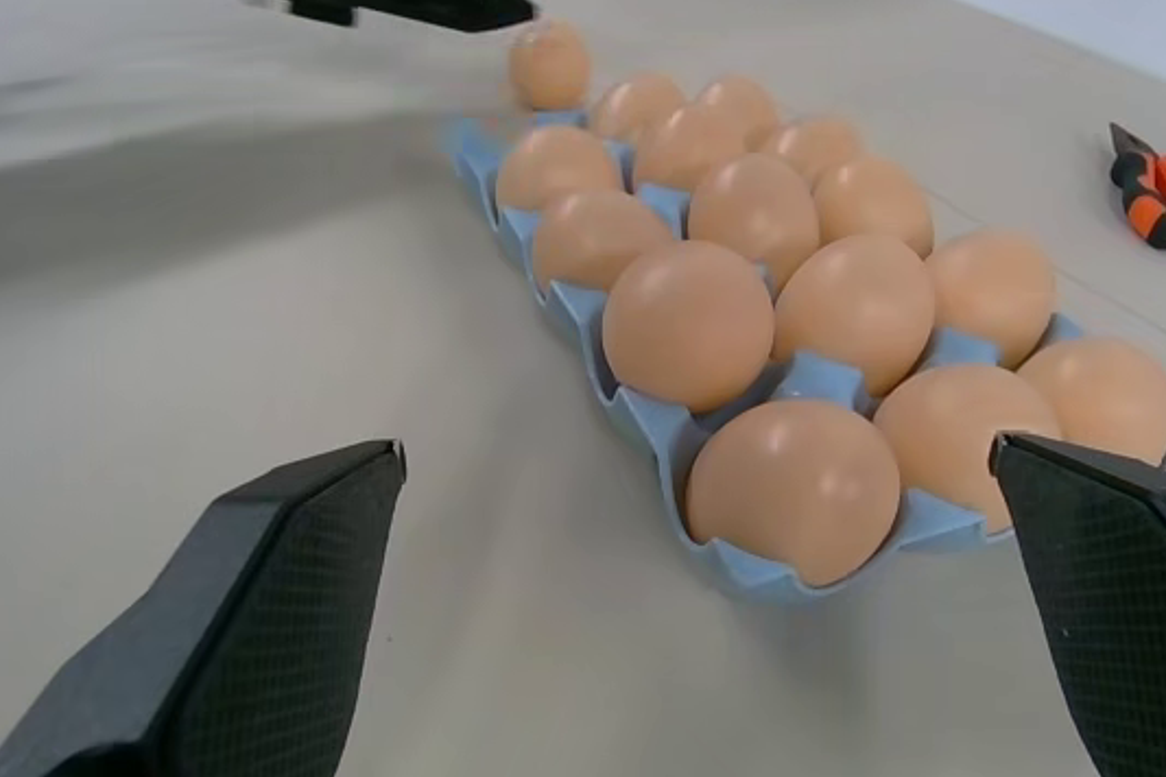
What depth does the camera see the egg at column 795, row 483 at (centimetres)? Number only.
17.7
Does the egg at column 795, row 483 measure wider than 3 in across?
no
